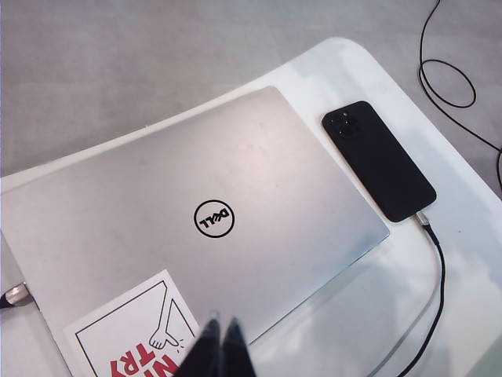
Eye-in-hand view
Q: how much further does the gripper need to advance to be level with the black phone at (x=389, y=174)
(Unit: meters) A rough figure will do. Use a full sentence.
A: The fingertips would come level with the black phone at (x=389, y=174) after a forward move of 0.33 m.
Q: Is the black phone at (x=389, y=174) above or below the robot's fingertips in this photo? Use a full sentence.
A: The black phone at (x=389, y=174) appears above the robot's fingertips in the photo.
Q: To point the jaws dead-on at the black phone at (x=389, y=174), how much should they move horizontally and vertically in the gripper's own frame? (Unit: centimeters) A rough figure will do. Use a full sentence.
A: To line the gripper up with the black phone at (x=389, y=174) in its own frame, it should move 17 cm right and 12 cm down.
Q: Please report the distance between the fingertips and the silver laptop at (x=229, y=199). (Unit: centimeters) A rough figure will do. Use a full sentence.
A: From the end effector fingertips to the silver laptop at (x=229, y=199) it is 27 cm.
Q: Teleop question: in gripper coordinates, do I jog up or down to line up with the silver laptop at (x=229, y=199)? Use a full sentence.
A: For pointing at the silver laptop at (x=229, y=199), the required vertical shift in the gripper frame is down.
